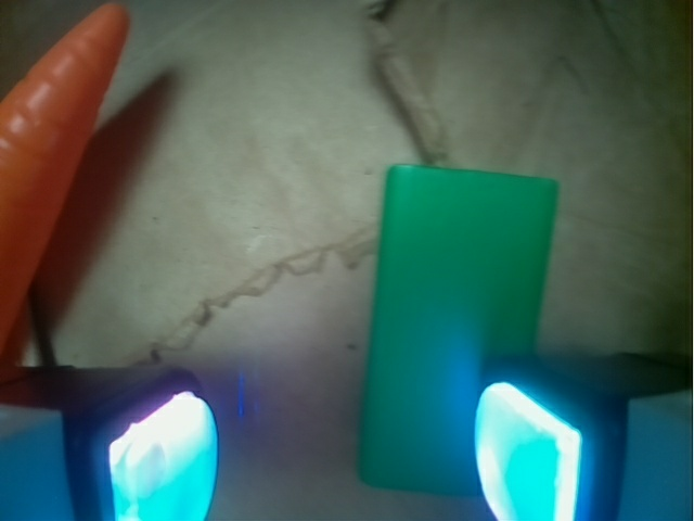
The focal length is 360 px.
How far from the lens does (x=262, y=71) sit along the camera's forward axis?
3.14 inches

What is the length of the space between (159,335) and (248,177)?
4.2 cm

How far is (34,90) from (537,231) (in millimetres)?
94

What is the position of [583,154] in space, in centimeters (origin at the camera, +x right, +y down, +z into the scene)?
(5.6, -2.5, 7.6)

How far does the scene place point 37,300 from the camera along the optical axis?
0.082 meters

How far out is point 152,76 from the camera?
81mm

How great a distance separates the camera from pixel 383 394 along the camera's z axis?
0.067m

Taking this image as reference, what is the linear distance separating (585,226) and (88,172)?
4.55 inches

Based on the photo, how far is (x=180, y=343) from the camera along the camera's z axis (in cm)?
8.2

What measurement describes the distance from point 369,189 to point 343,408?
5.0cm

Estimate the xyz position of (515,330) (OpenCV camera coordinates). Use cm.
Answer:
(3.4, 1.2, 6.5)

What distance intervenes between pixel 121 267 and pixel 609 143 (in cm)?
11.5

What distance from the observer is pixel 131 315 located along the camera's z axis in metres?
0.082

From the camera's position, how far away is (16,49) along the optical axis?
0.248 feet

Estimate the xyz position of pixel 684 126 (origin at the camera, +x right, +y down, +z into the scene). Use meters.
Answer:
(0.082, -0.032, 0.072)

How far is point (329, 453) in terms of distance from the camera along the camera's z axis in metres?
0.080

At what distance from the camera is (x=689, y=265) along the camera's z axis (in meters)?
0.073
